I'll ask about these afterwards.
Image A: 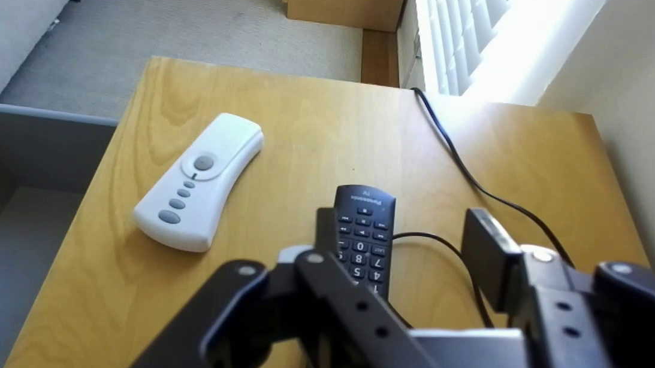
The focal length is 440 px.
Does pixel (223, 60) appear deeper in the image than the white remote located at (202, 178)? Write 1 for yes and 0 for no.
1
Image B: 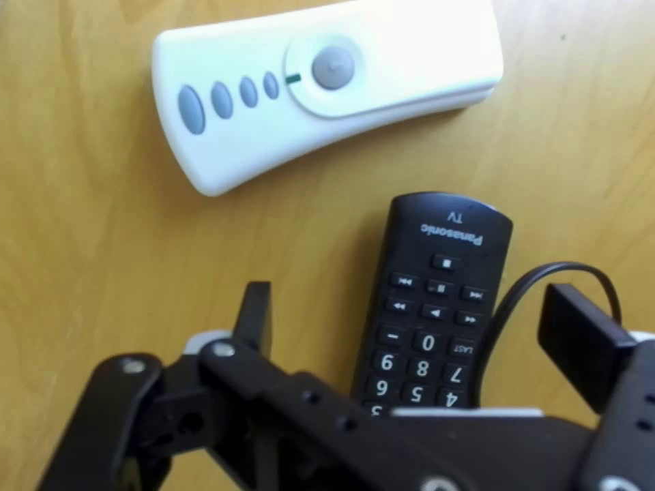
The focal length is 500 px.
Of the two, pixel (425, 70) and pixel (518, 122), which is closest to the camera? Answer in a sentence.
Pixel (425, 70) is closer to the camera.
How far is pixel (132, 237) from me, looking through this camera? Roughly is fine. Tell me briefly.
21 cm, roughly.
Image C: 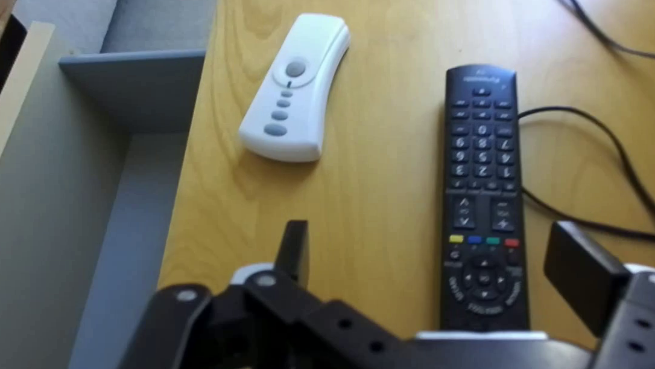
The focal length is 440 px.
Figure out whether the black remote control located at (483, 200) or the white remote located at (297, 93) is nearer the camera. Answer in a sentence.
The black remote control is closer to the camera.
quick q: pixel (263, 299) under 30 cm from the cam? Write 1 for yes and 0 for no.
1
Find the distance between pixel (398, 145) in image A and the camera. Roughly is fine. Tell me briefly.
Approximately 43 cm.
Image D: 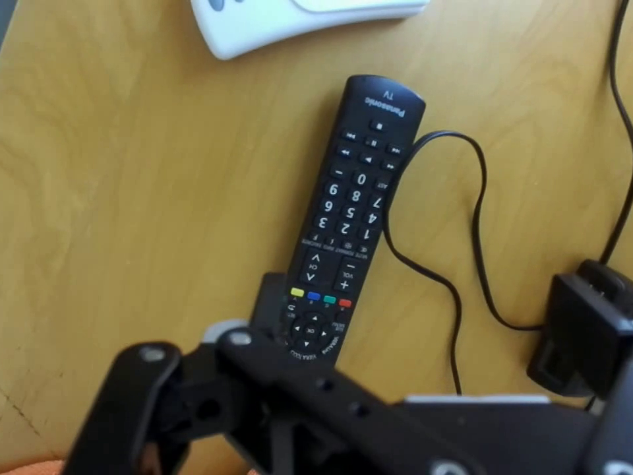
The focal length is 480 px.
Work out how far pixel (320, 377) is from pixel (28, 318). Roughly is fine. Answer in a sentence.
It comes to 27 cm.
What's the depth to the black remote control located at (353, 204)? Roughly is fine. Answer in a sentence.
The depth is 30 cm.
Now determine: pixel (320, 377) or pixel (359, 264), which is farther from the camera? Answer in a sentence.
Pixel (359, 264) lies farther out.
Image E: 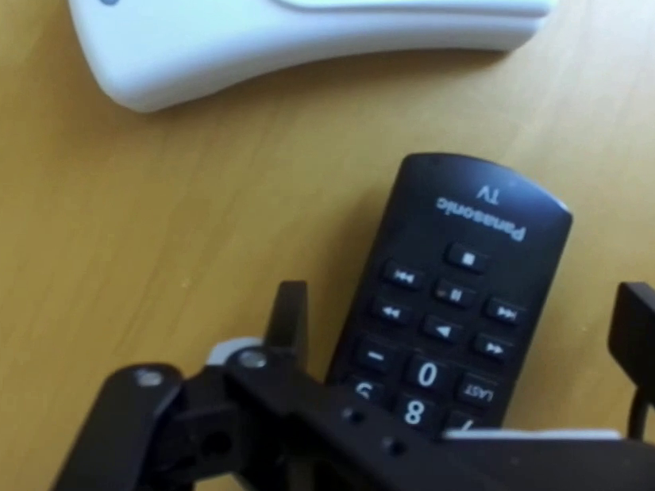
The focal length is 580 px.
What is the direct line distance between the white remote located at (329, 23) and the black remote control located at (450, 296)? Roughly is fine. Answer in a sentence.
I'd say 8 cm.
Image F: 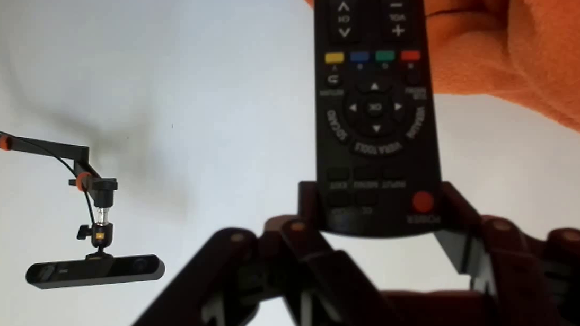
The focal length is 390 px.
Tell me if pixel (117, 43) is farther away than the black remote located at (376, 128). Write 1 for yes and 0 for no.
1
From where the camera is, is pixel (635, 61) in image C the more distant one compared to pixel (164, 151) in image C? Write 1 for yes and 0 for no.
0
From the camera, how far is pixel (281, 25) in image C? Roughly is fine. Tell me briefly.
40 cm or so.
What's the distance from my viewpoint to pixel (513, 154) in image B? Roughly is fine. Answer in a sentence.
I'd estimate 23 cm.
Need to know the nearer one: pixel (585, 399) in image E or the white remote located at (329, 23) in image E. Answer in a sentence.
The white remote located at (329, 23) in image E is closer.
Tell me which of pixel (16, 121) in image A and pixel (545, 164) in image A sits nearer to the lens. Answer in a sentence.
Pixel (545, 164) in image A sits closer.
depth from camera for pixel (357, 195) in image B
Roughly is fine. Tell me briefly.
Around 22 cm.
